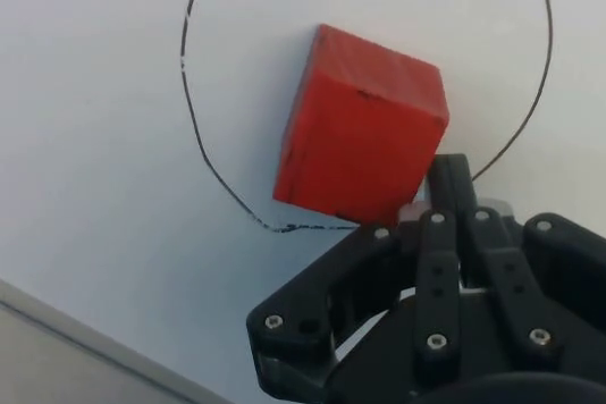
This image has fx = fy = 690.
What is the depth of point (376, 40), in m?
0.27
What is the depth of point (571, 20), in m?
0.27
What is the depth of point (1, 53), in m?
0.27
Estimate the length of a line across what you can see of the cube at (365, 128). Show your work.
True span ≈ 6.6 cm
Edge pixels: (338, 216), (390, 50)
Apparent span = √((390 - 338)² + (216 - 50)²) = 174 px
